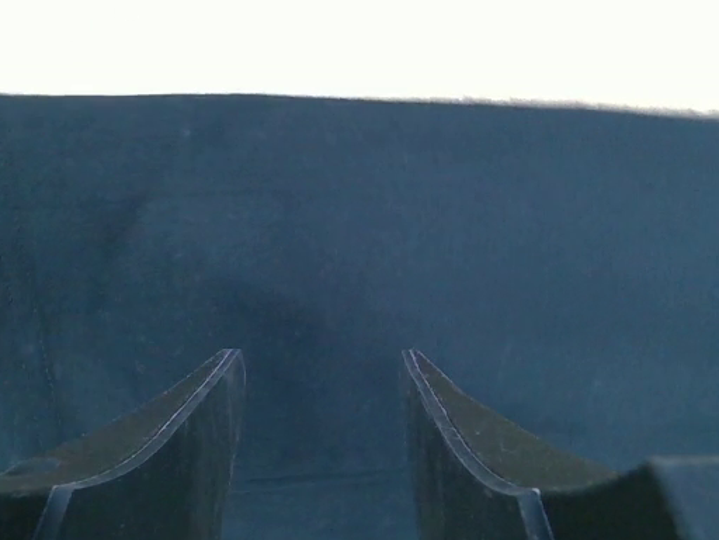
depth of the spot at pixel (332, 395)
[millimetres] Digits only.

189

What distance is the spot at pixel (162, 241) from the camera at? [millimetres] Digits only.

186

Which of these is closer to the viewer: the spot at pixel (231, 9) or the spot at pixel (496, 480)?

spot at pixel (496, 480)

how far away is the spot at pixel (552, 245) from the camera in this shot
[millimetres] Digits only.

213

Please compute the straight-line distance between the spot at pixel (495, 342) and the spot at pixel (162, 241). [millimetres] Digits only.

123

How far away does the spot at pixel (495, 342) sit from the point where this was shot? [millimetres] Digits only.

199

